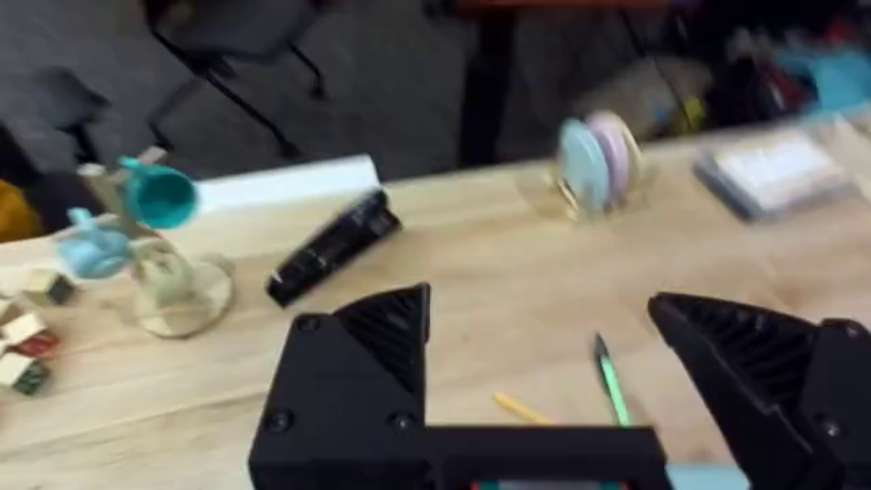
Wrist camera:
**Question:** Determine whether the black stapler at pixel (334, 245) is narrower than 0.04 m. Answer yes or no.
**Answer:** No.

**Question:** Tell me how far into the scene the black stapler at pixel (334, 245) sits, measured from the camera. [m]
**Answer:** 0.588 m.

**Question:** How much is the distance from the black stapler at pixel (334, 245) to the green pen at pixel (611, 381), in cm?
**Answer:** 34.0 cm.

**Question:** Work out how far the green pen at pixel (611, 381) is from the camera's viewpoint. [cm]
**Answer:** 50.8 cm.

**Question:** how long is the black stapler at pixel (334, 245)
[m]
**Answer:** 0.177 m.

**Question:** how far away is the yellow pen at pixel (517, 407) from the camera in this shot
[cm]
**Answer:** 49.5 cm.

